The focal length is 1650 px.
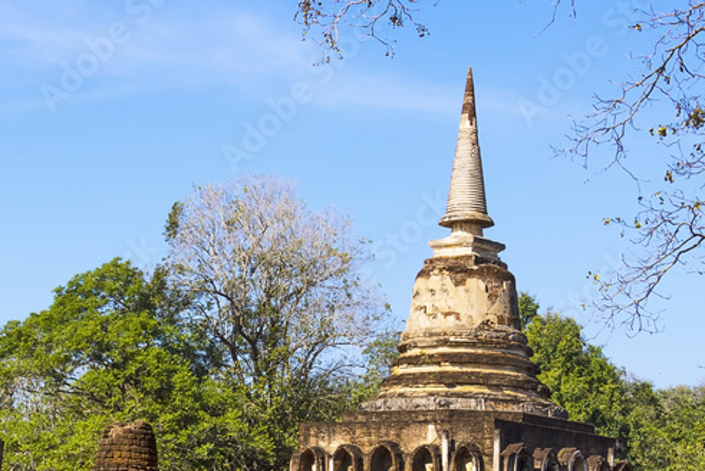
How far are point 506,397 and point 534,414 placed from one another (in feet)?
3.46

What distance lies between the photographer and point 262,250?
1942 inches

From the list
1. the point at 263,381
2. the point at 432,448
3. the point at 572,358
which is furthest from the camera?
the point at 572,358

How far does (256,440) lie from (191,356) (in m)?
4.34

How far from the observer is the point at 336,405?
50085mm

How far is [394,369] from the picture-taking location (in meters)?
45.4

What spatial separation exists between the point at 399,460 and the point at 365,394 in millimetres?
10967

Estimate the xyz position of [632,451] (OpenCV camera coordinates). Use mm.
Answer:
(10546, 8182, 63007)

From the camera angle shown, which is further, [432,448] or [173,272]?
[173,272]

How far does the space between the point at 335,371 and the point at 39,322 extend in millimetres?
9651

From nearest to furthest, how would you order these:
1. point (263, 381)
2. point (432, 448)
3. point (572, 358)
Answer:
1. point (432, 448)
2. point (263, 381)
3. point (572, 358)

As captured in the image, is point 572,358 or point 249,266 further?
point 572,358

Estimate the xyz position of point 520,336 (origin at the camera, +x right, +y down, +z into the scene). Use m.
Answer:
(4.58, 2.78, 45.53)

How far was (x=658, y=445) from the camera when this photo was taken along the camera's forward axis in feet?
206

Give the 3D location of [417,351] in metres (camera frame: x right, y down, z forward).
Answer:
(1.75, 3.14, 44.85)

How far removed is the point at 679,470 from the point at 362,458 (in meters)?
16.0

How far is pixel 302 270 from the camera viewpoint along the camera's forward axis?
161ft

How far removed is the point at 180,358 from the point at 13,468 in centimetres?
574

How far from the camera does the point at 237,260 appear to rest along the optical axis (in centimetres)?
4932

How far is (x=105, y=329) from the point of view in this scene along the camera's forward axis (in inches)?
1756

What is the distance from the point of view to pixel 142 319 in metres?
44.6

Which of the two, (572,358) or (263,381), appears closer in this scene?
(263,381)

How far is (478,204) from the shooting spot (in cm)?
4719
